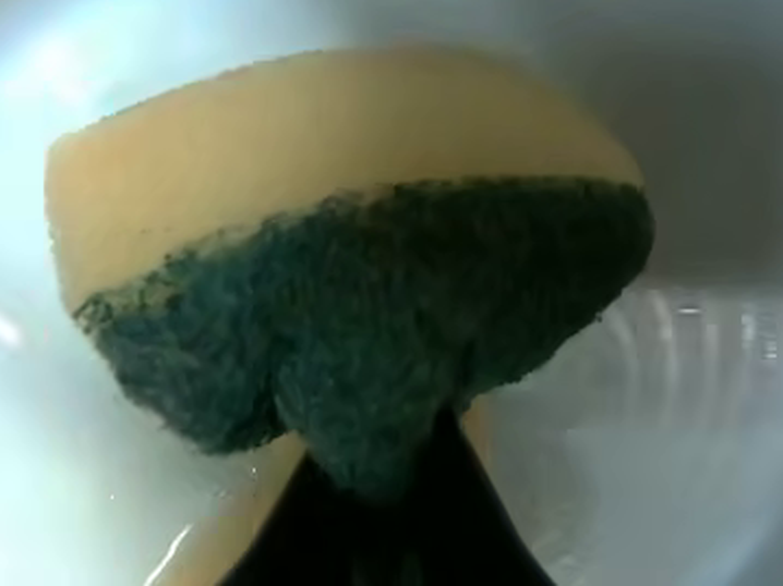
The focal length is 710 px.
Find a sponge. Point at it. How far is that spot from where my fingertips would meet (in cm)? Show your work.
Where the fingertips would meet: at (385, 447), depth ≈ 9.5 cm
Sponge: at (264, 279), depth ≈ 8.0 cm
Ahead = object depth − fingertip depth = 8.0 − 9.5 = -1.5 cm
Right of the fingertips ≈ -1.4 cm
Down from the fingertips ≈ -2.4 cm
Distance = √(ahead² + right² + down²) = √((-1.5)² + (-1.4)² + (-2.4)²) = 3.2 cm
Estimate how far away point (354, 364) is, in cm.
8.1
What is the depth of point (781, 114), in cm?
10.9
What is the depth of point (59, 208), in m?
0.097
